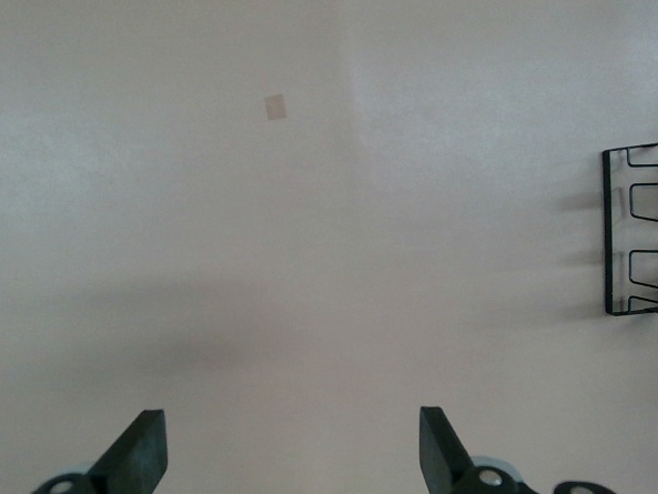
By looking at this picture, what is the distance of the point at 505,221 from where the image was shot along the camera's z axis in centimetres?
58.2

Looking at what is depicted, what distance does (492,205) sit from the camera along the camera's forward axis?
1.898 feet

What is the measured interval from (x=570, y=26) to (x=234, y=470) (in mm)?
754

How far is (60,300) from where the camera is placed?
1.887ft

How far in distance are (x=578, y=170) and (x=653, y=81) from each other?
144 mm

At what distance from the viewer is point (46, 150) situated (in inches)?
21.71

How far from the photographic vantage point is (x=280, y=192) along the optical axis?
1.862ft

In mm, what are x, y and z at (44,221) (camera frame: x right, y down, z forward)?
(-378, -34, 562)

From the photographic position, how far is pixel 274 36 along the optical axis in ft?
1.786

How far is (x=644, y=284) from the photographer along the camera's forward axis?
1.944 ft

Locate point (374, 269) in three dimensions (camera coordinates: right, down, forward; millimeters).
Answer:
(61, 30, 584)

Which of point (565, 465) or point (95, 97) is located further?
point (565, 465)

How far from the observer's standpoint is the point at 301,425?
0.607 metres

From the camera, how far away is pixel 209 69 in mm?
546

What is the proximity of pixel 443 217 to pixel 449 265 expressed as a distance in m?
0.067

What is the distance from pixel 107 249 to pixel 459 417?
21.42 inches

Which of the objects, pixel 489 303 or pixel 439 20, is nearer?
pixel 439 20

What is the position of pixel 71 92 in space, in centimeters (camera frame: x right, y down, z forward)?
(-33.0, -19.8, 54.4)

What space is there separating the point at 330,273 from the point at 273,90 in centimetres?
24.9

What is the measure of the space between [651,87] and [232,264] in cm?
59.8
